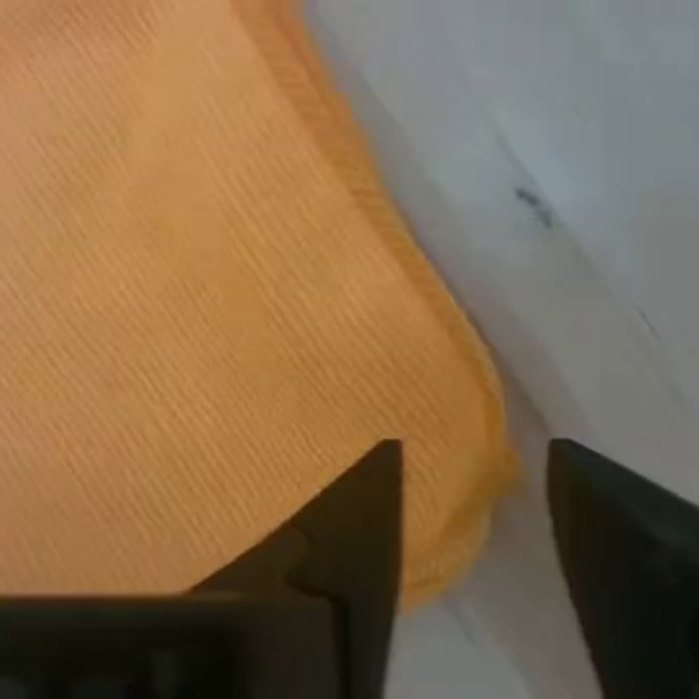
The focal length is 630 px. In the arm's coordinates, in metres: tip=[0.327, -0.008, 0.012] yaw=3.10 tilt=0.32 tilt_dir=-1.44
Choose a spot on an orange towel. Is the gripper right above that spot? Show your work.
Orange towel: pixel (127, 317)
Where the gripper would land: (474, 438)
Error right in the image ≈ -0.074 m
Error up in the image ≈ 0.025 m
Image right, in the arm's axes = (cos(yaw), sin(yaw)) = (cos(3.10), sin(3.10)) = (-0.999, 0.042)
Image up, in the arm's axes = (-sin(yaw), cos(yaw)) = (-0.042, -0.999)
Move = error right × image right + error up × image up = -0.074 × (-0.999, 0.042) + 0.025 × (-0.042, -0.999) = (0.073, -0.028) m
Goal = tip + move = (0.327, -0.008) + (0.073, -0.028) = (0.400, -0.036) m
Length of the move = √(0.073² + (-0.028)²) = 0.078 m
Lined up (within 0.02 m)? 0.078 ≥ 0.02, so no
